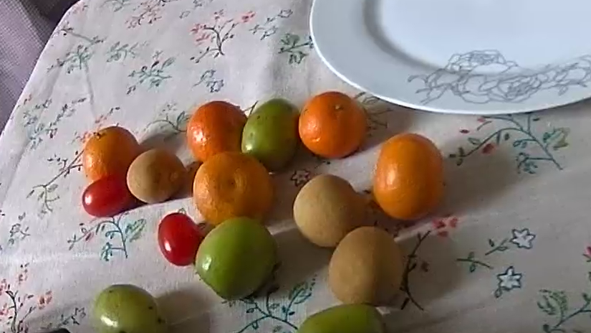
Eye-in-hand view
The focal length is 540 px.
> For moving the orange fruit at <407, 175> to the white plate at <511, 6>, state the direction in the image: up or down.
up
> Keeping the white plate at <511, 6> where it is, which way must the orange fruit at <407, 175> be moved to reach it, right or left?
right
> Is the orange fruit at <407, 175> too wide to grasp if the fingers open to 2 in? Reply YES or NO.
NO
